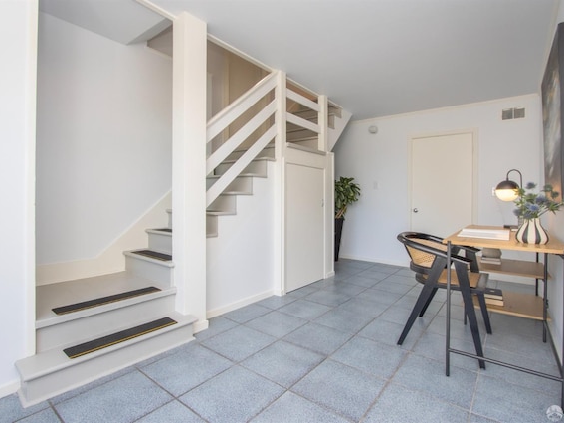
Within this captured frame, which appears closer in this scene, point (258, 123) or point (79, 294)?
point (79, 294)

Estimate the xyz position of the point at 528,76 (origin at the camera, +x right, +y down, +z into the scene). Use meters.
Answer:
(2.67, -1.46, 3.30)

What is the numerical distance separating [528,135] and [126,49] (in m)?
4.82

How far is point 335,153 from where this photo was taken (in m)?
5.65

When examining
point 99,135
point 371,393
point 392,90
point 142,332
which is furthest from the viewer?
point 392,90

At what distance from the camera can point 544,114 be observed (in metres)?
2.67

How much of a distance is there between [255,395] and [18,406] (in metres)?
1.18

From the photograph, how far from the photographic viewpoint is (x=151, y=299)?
94.4 inches

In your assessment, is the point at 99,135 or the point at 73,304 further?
the point at 99,135

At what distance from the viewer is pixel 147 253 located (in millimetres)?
3039

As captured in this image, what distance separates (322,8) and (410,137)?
3094 mm

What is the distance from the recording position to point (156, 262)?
2.66m

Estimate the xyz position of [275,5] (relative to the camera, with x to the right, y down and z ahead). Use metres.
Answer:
(-0.04, -1.46, 2.24)

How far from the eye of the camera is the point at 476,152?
4278 millimetres

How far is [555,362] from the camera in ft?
6.40

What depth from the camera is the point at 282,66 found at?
3.27m

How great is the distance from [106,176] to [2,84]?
1.47 m

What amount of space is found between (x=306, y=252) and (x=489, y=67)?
109 inches

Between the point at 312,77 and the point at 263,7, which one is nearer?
the point at 263,7

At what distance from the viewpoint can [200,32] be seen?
250 centimetres

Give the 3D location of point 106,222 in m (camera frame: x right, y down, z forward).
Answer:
(-1.68, 0.11, 3.13)

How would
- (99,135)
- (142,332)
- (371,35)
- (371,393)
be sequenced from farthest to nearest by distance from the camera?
(99,135), (371,35), (142,332), (371,393)

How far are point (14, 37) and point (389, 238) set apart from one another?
15.6ft
